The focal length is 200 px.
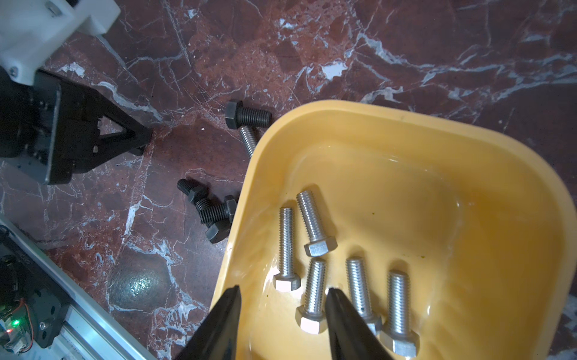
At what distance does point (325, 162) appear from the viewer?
0.18 meters

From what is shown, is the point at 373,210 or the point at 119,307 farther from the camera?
the point at 119,307

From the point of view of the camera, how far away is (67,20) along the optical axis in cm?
14.0

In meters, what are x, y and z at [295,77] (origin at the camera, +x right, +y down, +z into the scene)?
(0.013, -0.092, 0.193)

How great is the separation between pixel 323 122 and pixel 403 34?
113 millimetres

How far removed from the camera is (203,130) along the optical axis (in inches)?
8.60

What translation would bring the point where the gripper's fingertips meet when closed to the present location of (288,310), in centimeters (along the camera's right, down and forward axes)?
(0.5, 6.0, 9.0)

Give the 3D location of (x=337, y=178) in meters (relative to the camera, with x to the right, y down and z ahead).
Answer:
(0.048, -0.002, 0.177)

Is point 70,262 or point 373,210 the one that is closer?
point 373,210

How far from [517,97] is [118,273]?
415mm

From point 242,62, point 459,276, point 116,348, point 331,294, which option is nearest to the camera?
point 331,294

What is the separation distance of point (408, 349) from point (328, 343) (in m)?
0.06

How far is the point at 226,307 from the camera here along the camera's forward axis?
79 millimetres

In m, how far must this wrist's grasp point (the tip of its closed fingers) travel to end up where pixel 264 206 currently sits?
0.07

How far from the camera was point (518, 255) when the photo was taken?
10.8 centimetres

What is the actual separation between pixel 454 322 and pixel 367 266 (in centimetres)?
6.0

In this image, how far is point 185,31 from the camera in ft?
0.75

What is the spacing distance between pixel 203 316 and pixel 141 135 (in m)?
0.19

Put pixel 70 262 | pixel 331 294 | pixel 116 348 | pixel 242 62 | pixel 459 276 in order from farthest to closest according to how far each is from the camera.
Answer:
pixel 70 262 > pixel 116 348 > pixel 242 62 > pixel 459 276 > pixel 331 294

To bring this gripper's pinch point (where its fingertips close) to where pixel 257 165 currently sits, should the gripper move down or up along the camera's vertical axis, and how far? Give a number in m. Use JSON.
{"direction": "up", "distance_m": 0.060}

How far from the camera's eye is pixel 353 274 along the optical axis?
159 mm

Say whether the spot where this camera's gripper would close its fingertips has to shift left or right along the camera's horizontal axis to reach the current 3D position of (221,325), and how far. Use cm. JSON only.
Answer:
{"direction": "left", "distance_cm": 2.1}

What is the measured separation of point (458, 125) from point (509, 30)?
0.407 feet

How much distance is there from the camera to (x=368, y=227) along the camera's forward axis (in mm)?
169

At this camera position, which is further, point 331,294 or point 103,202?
point 103,202

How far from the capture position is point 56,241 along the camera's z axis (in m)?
0.27

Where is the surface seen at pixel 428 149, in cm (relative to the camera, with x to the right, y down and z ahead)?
(9.3, -1.9, 12.8)
